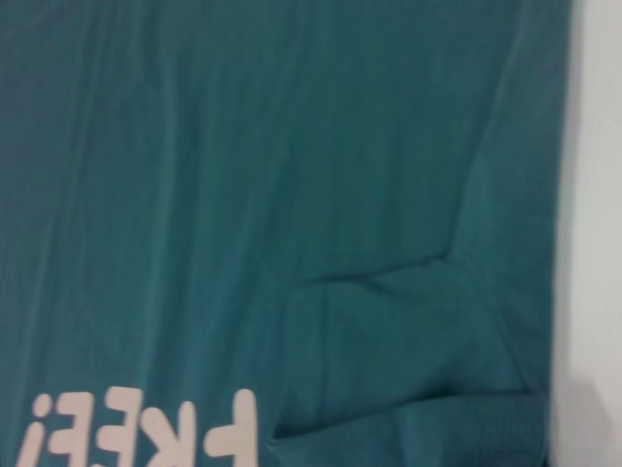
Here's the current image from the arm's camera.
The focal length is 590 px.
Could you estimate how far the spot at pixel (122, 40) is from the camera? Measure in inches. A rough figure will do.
That's 17 in.
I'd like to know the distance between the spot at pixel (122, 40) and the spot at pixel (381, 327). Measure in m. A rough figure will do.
About 0.32 m.
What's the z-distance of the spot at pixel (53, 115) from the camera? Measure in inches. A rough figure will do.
Approximately 18 in.
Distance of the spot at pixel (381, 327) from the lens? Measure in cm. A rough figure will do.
Maybe 25 cm.
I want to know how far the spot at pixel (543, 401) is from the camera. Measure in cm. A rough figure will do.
I'd say 21 cm.
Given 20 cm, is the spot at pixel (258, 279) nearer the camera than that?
no
